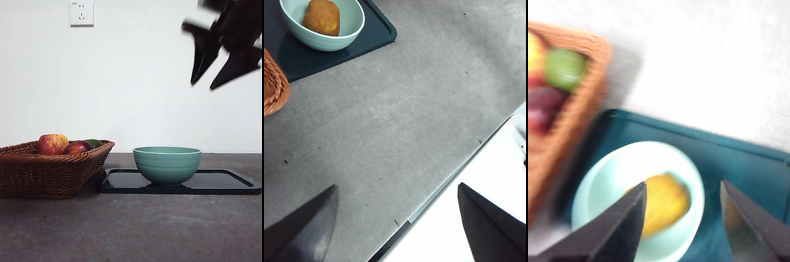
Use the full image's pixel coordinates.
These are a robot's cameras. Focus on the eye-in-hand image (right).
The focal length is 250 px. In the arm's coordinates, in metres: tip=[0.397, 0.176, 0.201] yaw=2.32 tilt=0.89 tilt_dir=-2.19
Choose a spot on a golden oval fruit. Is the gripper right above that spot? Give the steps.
Golden oval fruit: at (664, 202)
Going straight down, the gripper lands at: (718, 229)
Offset right in the image ≈ -0.047 m
Offset up in the image ≈ 0.020 m
Image right, in the arm's axes = (cos(yaw), sin(yaw)) = (cos(2.32), sin(2.32)) = (-0.681, 0.732)
Image up, in the arm's axes = (-sin(yaw), cos(yaw)) = (-0.732, -0.681)
Move = offset right × image right + offset up × image up = -0.047 × (-0.681, 0.732) + 0.020 × (-0.732, -0.681) = (0.017, -0.048) m
Goal = tip + move = (0.397, 0.176) + (0.017, -0.048) = (0.414, 0.128) m
Distance to move = √(0.017² + (-0.048)²) = 0.051 m
Lined up (within 0.02 m)? 0.051 ≥ 0.02, so no
